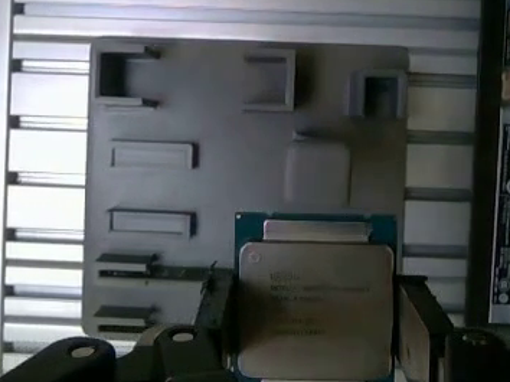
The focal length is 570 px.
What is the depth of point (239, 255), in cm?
15.8
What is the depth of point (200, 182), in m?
0.39
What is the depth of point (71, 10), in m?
0.40
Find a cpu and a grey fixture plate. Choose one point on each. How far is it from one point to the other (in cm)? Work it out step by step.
Cpu: pixel (314, 310), depth: about 15.6 cm
Grey fixture plate: pixel (226, 189), depth: about 38.9 cm
Gap across the image: about 4.2 cm
Depth gap = 38.9 - 15.6 = 23.3 cm
Total distance = sqrt(gap across the image^2 + depth gap^2) = sqrt(4.2^2 + 23.3^2) = 23.7 cm
